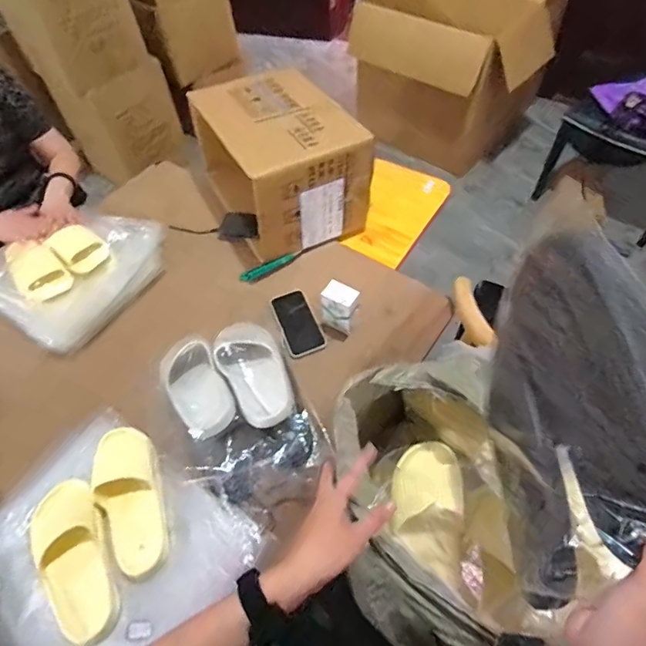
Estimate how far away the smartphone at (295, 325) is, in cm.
95.3
